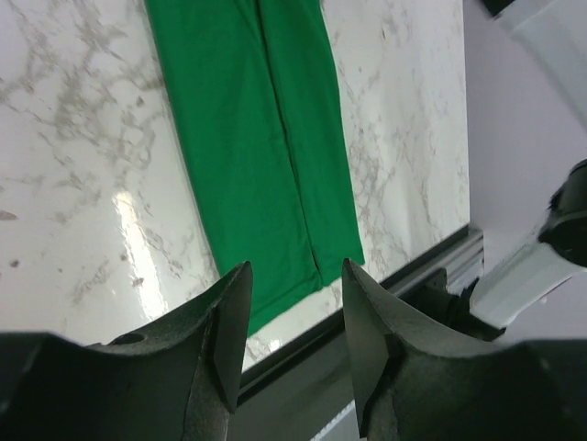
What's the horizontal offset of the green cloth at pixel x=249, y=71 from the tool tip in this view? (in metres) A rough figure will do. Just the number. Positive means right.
-0.05

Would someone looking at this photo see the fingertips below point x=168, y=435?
no

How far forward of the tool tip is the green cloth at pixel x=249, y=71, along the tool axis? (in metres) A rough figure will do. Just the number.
0.26

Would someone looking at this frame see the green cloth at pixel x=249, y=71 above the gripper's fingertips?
yes

